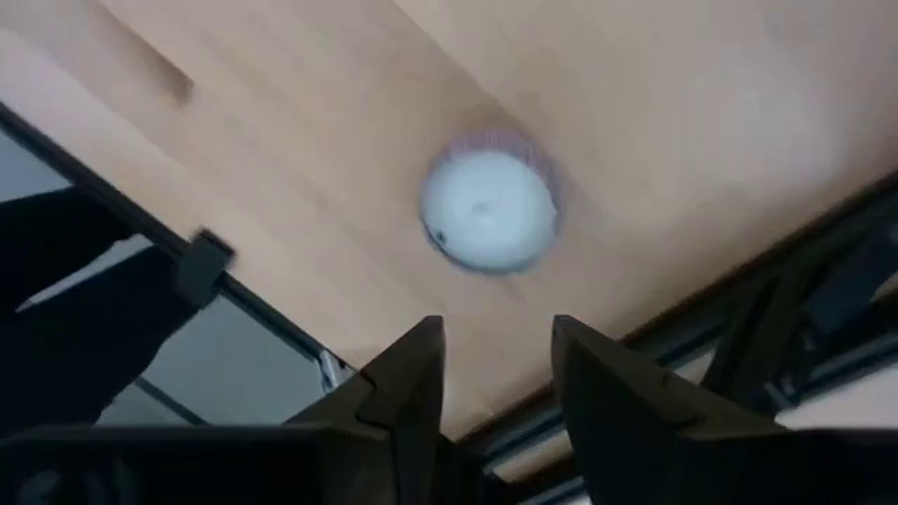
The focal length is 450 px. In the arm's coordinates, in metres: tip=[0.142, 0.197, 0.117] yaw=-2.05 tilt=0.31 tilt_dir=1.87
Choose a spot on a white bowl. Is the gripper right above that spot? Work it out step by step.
White bowl: at (490, 209)
Where the gripper would land: (527, 182)
Error right in the image ≈ -0.014 m
Error up in the image ≈ -0.013 m
Image right, in the arm's axes = (cos(yaw), sin(yaw)) = (cos(-2.05), sin(-2.05)) = (-0.461, -0.887)
Image up, in the arm's axes = (-sin(yaw), cos(yaw)) = (0.887, -0.461)
Move = error right × image right + error up × image up = -0.014 × (-0.461, -0.887) + (-0.013) × (0.887, -0.461) = (-0.005, 0.018) m
Target = tip + move = (0.142, 0.197) + (-0.005, 0.018) = (0.137, 0.215) m
Distance to move = √((-0.005)² + 0.018²) = 0.019 m
Lined up (within 0.02 m)? 0.019 < 0.02, so yes
